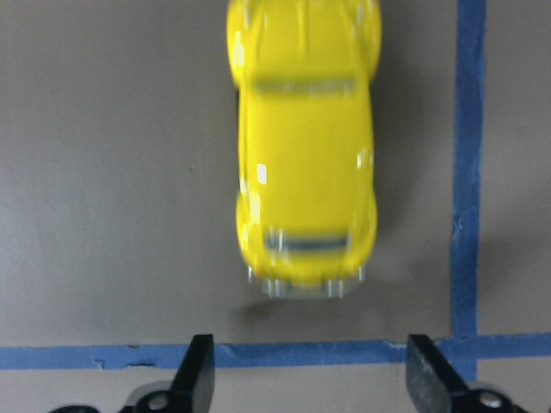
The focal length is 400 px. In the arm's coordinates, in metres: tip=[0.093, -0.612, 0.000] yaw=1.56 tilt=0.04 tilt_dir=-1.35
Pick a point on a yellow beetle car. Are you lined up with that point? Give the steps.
Yellow beetle car: pixel (303, 56)
Spot straight below the gripper: (308, 347)
Gap right in the image ≈ -0.001 m
Gap up in the image ≈ 0.107 m
Image right, in the arm's axes = (cos(yaw), sin(yaw)) = (cos(1.56), sin(1.56)) = (0.011, 1.000)
Image up, in the arm's axes = (-sin(yaw), cos(yaw)) = (-1.000, 0.011)
Move = gap right · image right + gap up · image up = -0.001 · (0.011, 1.000) + 0.107 · (-1.000, 0.011) = (-0.107, 0.000) m
Target = tip + move = (0.093, -0.612) + (-0.107, 0.000) = (-0.014, -0.612) m
Length of the move = √((-0.107)² + 0.000²) = 0.107 m
Lined up (within 0.02 m)? 0.107 ≥ 0.02, so no
